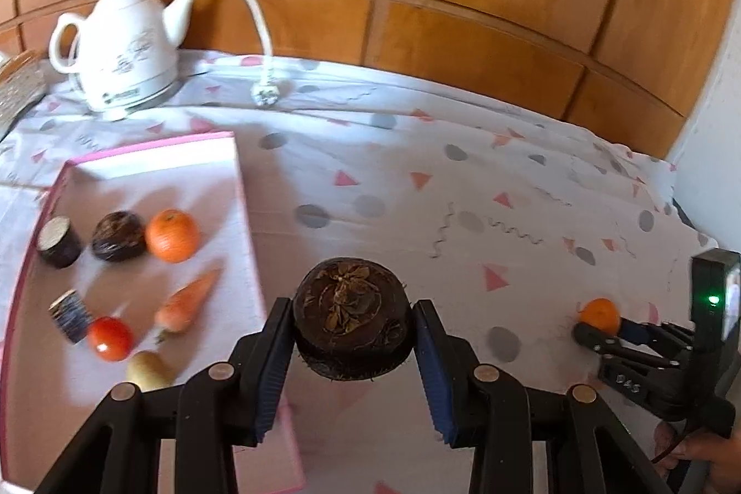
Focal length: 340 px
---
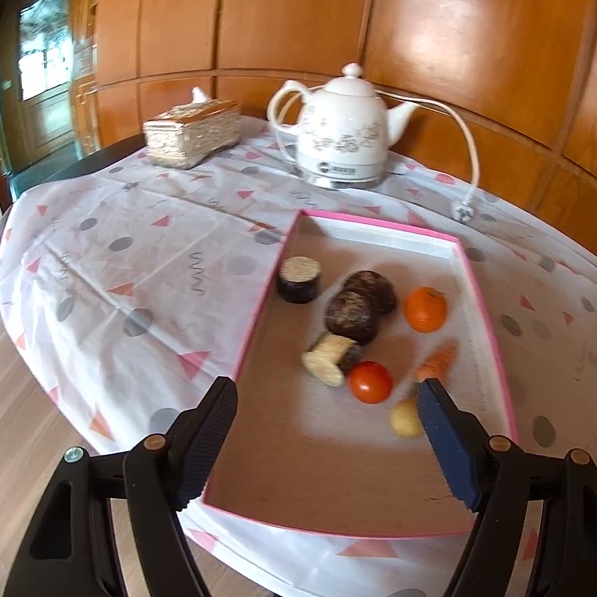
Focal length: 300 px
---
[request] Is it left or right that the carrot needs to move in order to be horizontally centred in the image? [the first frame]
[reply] right
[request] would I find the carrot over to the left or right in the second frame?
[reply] right
